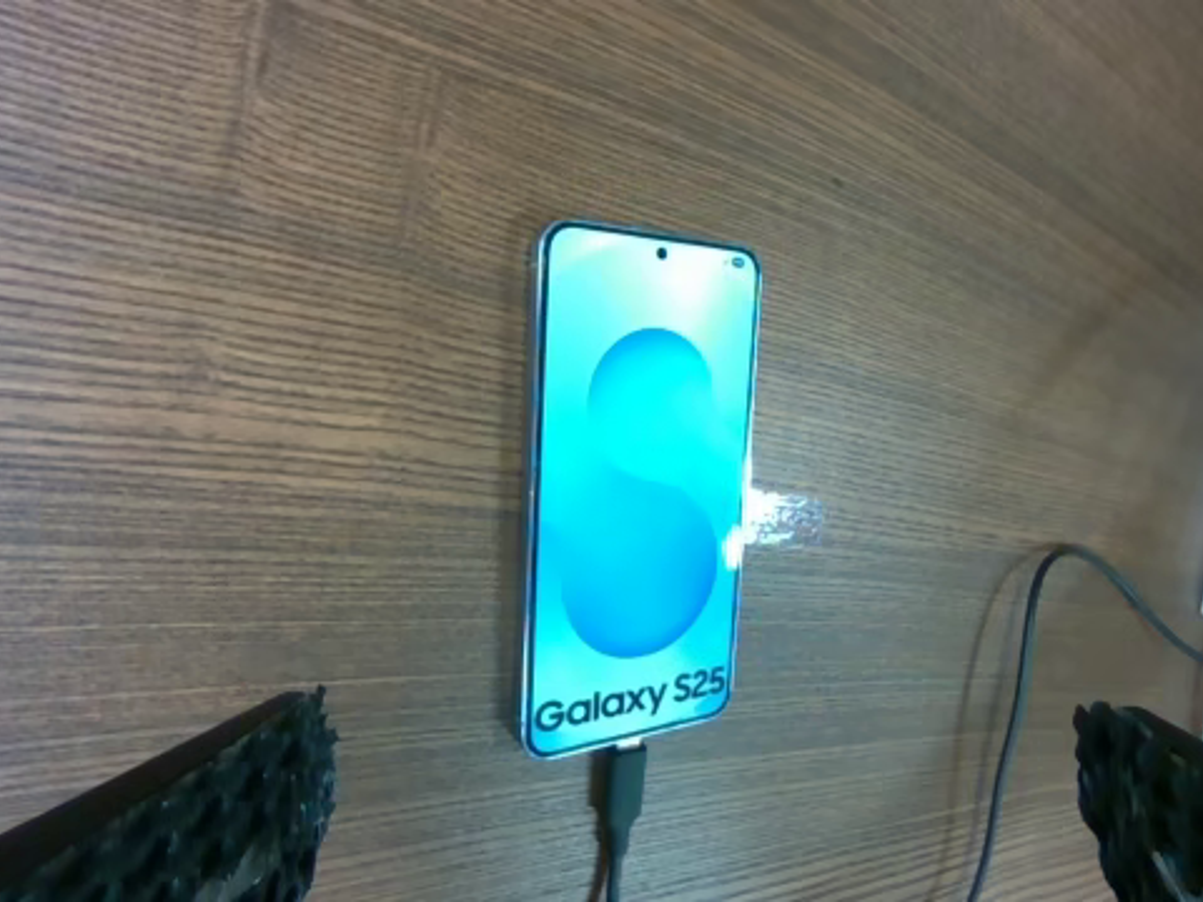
max dimension of the phone ... 14 centimetres
the phone distance from lens ... 22 centimetres
